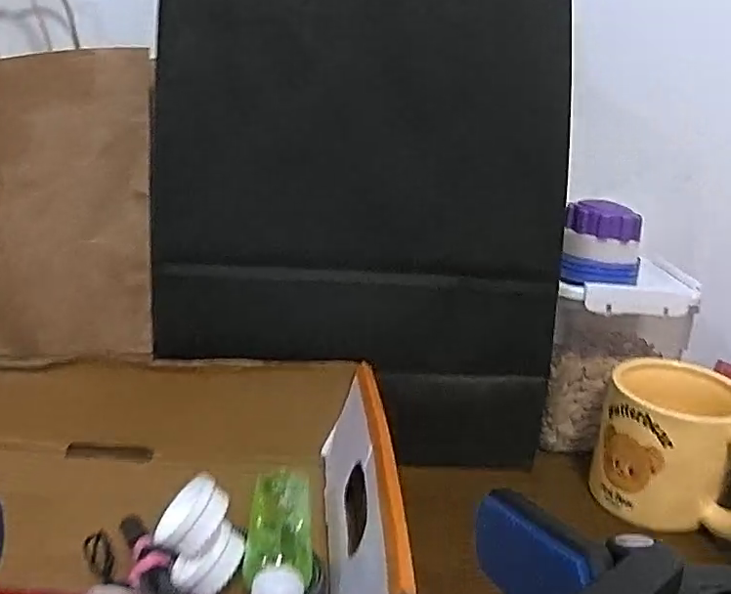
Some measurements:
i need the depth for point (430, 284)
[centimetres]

44.5 centimetres

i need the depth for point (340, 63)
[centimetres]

41.4 centimetres

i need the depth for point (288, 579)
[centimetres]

29.4 centimetres

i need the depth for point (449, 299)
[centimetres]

44.7 centimetres

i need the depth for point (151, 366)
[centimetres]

43.6 centimetres

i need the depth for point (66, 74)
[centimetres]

45.8 centimetres

